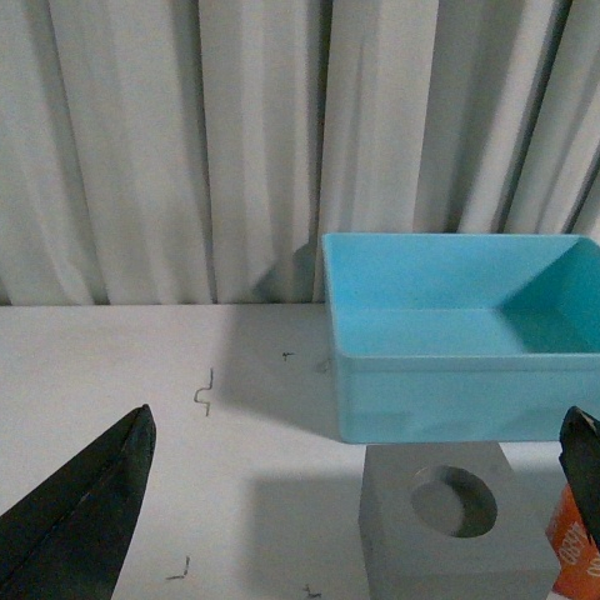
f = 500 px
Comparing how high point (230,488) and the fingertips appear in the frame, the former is lower.
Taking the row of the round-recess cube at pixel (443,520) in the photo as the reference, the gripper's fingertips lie above it.
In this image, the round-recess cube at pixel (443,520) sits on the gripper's right.
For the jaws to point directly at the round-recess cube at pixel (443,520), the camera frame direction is down.
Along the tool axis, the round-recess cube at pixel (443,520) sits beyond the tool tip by 5 inches.
